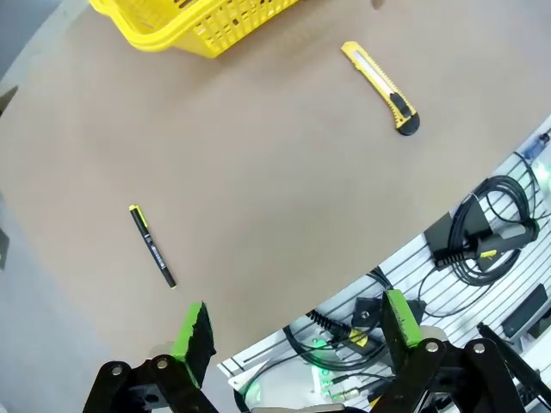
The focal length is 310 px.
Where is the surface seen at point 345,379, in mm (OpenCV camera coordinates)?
(151, 361, 577)

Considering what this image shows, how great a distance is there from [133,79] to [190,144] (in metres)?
0.133

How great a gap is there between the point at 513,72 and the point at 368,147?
0.953ft

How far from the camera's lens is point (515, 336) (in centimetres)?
57.3

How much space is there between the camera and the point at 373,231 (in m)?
0.407

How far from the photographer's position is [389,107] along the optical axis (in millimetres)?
376

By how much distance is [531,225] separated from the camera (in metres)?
0.487

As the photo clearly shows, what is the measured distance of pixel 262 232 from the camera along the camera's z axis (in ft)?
1.358

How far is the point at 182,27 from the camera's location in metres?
0.197

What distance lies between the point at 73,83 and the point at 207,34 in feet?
0.903

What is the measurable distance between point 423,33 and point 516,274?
1.875 ft

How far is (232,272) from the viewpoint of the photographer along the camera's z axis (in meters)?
0.426

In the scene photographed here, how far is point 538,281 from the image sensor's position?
55.7 centimetres

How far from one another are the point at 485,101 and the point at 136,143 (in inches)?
19.99

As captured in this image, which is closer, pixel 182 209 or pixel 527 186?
pixel 182 209

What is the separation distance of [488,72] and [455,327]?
21.05 inches

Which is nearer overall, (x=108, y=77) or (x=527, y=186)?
(x=108, y=77)

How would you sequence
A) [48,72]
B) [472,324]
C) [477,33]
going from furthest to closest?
[472,324]
[48,72]
[477,33]

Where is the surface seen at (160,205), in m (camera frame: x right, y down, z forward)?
(-0.158, -0.005, 0.414)

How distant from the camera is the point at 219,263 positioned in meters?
0.425

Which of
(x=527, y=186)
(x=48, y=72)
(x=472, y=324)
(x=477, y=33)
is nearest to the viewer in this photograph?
(x=477, y=33)

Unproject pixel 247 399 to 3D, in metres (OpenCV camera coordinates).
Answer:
(-0.060, 0.429, 0.607)

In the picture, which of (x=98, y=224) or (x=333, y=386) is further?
(x=333, y=386)
